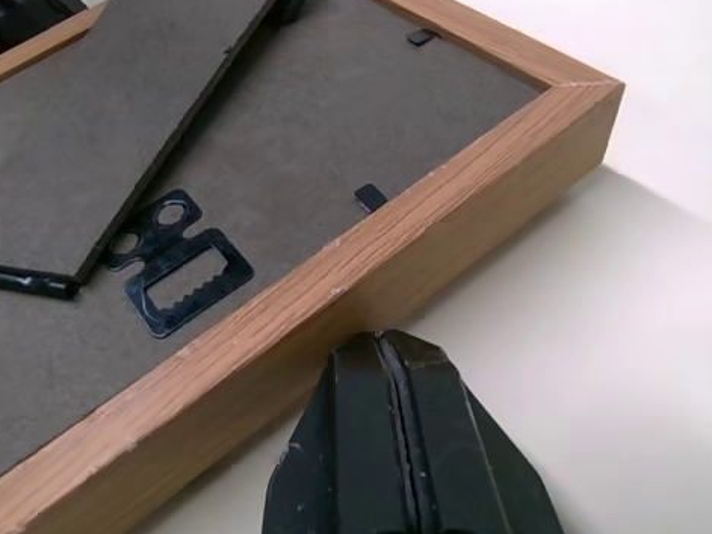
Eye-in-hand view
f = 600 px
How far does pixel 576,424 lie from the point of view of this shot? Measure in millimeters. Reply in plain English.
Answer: Seen from the camera, pixel 576,424 lies at a depth of 100 mm.
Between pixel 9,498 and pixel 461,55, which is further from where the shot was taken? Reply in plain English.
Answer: In terms of distance to the camera, between pixel 461,55 and pixel 9,498 the larger belongs to pixel 461,55.
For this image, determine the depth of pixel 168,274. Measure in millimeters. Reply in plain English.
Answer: In camera coordinates, pixel 168,274 has a depth of 102 mm.
